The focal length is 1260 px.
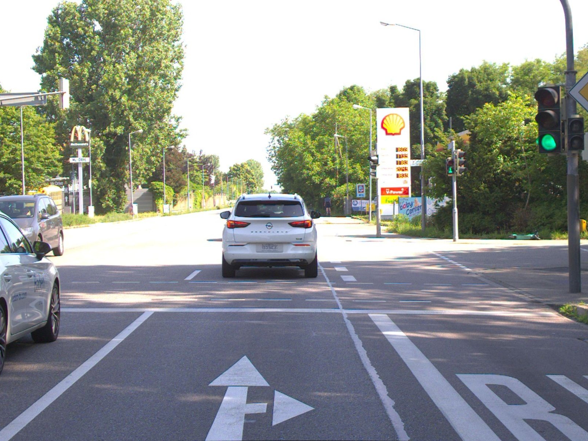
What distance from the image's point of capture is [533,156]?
50.1 metres

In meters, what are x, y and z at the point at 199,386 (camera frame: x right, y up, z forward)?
(-0.76, -1.32, 10.10)

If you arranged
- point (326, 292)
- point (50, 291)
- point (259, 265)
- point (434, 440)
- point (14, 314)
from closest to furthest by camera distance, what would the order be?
point (434, 440), point (14, 314), point (50, 291), point (326, 292), point (259, 265)

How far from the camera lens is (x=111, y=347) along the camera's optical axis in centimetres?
1273

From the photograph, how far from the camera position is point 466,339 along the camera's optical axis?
14024mm

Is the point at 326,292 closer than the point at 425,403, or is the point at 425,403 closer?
the point at 425,403

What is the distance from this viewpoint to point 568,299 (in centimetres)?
1960

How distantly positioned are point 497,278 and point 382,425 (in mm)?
16158

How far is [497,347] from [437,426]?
4941 mm

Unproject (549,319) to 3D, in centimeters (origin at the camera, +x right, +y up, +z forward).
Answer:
(337, -129, 1659)

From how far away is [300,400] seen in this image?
31.2ft

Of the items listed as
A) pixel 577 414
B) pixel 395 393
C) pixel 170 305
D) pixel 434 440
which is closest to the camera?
pixel 434 440

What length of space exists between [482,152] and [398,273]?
24.9 meters

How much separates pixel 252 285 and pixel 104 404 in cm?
1230

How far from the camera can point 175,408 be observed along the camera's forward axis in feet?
30.1

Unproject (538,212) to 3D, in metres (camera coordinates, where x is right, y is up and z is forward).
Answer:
(9.15, 0.29, 47.08)

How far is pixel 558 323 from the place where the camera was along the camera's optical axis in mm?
16138

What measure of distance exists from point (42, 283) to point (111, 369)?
1.26m

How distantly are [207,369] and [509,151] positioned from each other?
127ft

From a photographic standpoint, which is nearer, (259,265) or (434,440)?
(434,440)

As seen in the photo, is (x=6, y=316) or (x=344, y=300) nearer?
(x=6, y=316)

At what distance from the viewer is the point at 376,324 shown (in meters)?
15.3

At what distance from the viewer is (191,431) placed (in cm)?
828
